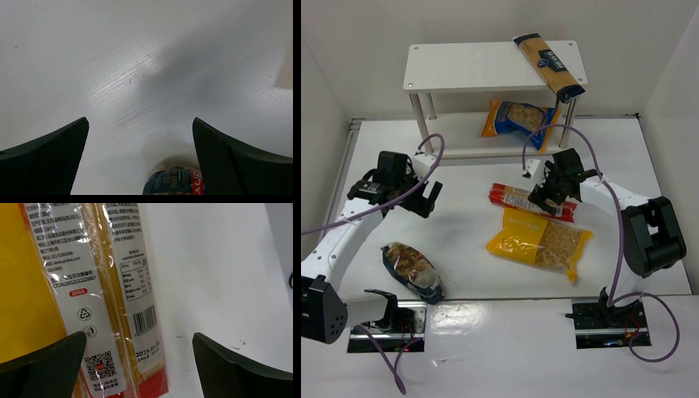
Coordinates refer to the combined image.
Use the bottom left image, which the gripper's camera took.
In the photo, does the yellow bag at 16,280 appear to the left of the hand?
yes
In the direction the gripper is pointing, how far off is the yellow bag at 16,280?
2.3 centimetres
